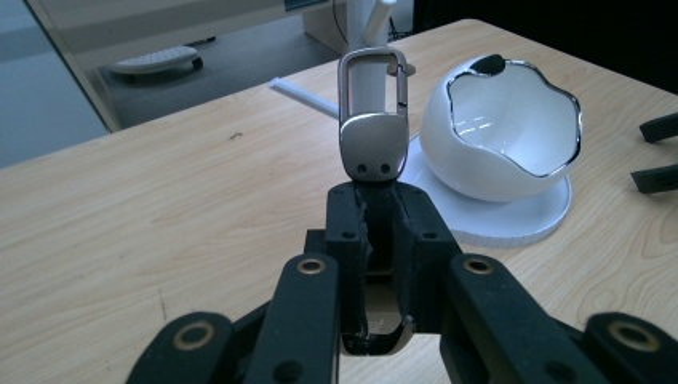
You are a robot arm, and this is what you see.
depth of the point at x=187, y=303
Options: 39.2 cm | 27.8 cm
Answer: 27.8 cm
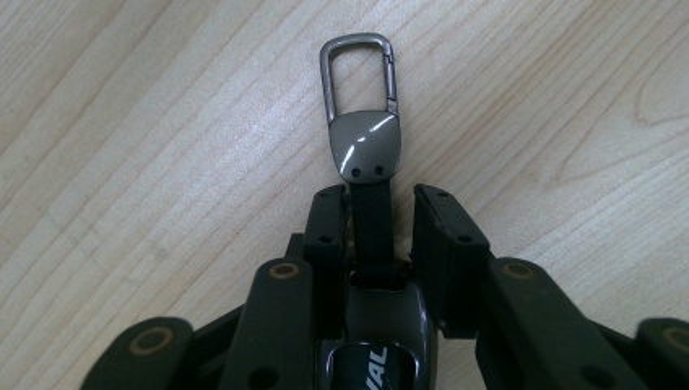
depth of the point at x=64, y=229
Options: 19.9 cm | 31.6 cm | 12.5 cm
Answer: 12.5 cm
